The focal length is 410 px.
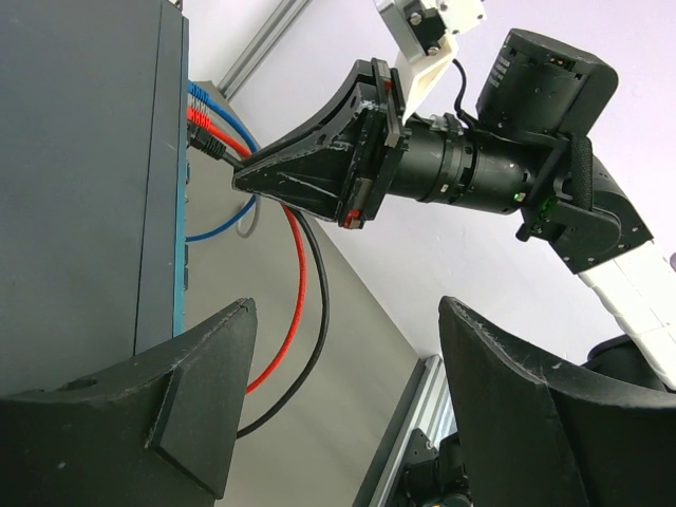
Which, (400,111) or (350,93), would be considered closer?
(400,111)

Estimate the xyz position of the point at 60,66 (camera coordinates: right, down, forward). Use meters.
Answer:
(-0.131, -0.088, 0.190)

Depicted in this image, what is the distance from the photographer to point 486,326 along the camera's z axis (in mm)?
110

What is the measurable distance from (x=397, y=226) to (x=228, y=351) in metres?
0.74

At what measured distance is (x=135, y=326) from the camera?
162 millimetres

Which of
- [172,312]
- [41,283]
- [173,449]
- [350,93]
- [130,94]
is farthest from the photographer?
[350,93]

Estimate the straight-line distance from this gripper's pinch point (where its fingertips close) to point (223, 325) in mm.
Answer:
49

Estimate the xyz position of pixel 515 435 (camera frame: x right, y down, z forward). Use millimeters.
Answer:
(34, 35, 80)

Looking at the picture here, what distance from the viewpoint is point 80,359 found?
0.14 meters

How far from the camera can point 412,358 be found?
851 mm

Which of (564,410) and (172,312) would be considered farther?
(172,312)

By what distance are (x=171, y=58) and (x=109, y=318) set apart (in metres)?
0.18

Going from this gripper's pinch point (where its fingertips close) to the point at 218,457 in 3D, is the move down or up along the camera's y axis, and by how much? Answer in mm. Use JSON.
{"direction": "down", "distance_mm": 35}

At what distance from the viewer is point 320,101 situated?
810 millimetres

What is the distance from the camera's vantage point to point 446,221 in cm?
79.3

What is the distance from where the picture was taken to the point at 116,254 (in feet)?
0.56

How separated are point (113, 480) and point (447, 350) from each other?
9.9cm

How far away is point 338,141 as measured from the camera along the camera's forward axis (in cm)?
26.5

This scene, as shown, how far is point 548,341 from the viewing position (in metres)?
0.80

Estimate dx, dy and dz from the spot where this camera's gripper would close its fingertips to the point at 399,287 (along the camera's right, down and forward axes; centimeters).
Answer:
(12.0, 5.3, 73.6)

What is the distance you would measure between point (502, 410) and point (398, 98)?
210 mm

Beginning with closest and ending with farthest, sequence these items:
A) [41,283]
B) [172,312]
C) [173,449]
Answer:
[173,449]
[41,283]
[172,312]

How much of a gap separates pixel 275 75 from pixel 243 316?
2.622ft

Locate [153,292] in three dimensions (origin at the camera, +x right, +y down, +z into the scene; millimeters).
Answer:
(-81, 16, 174)

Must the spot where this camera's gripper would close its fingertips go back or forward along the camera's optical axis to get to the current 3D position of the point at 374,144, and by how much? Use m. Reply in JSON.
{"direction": "forward", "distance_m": 0.110}

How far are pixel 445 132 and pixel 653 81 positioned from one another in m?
0.52
